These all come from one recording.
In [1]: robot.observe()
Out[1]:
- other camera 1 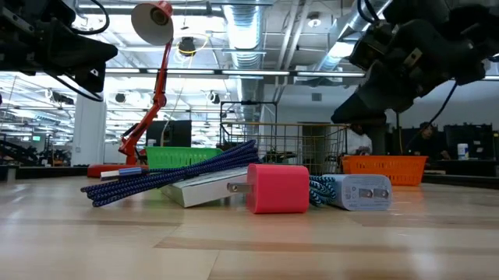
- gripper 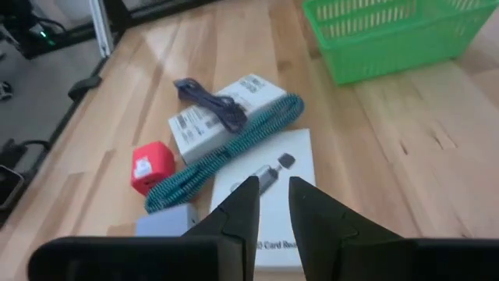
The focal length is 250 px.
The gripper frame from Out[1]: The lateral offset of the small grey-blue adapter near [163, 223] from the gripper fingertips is 3.0 in left.
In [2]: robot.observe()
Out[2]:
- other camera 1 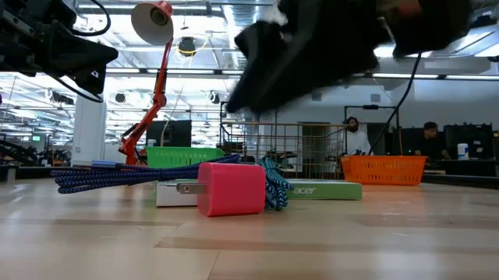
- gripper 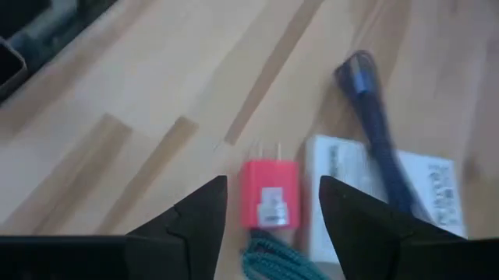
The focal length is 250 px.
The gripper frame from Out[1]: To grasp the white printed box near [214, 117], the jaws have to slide left.
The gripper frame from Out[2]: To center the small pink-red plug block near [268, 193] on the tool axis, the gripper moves 0.0 in left and 0.9 in down.
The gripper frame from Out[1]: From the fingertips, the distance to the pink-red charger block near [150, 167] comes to 6.1 in.
